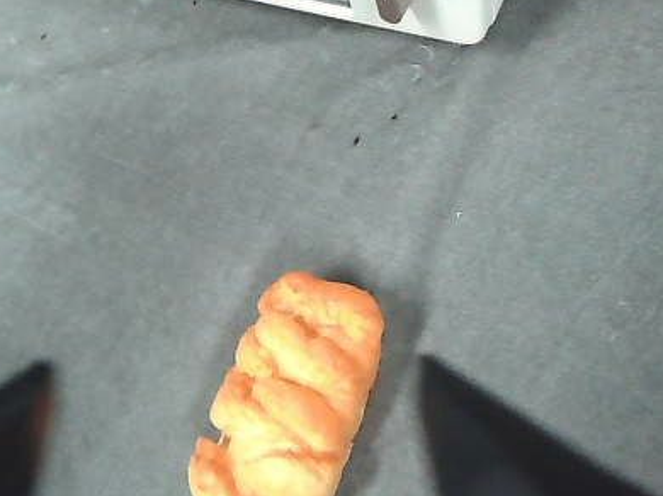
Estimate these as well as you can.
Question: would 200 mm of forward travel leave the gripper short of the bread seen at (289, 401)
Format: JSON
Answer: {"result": false}

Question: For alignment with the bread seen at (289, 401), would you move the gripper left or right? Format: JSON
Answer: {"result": "right"}

